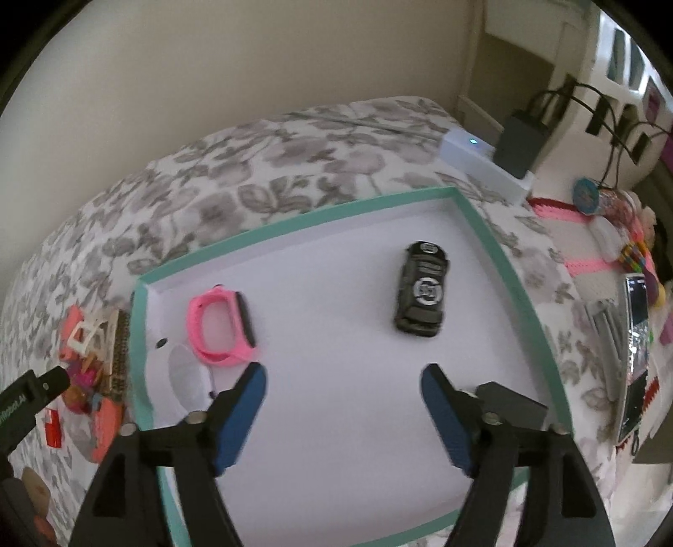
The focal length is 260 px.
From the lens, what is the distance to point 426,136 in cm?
27.7

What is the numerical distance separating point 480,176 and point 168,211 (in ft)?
1.204

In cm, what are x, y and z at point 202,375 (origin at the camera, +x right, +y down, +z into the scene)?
(-9.9, 5.6, 16.0)

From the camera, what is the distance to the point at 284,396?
163 mm

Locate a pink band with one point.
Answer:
(221, 328)

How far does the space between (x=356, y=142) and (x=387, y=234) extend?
150 millimetres

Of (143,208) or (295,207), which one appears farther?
(143,208)

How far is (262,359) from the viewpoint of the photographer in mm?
173

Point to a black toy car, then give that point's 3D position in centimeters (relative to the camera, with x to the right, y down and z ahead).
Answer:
(423, 290), at (5.2, -0.4, 15.9)

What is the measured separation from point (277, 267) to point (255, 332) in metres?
0.054

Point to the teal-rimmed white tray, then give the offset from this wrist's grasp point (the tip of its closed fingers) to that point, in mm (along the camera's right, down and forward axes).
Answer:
(295,221), offset (-37, -94, 61)

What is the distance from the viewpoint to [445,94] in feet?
1.195

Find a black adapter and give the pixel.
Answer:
[520, 145]

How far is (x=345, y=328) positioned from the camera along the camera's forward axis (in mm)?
180

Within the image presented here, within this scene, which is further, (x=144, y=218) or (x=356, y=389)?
(x=144, y=218)

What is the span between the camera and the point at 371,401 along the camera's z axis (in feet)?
0.523

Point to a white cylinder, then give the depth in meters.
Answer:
[181,375], 0.149 meters

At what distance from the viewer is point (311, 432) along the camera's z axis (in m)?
0.152

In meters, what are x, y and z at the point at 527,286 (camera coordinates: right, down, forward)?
(0.168, -0.009, 0.190)

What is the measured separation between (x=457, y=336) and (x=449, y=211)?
4.54 inches

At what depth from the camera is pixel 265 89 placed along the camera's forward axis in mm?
309

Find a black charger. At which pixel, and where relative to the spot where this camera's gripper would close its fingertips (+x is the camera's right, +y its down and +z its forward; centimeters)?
(511,402), offset (10.6, 3.0, -0.2)

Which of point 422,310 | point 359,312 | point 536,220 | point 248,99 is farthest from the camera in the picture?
point 248,99
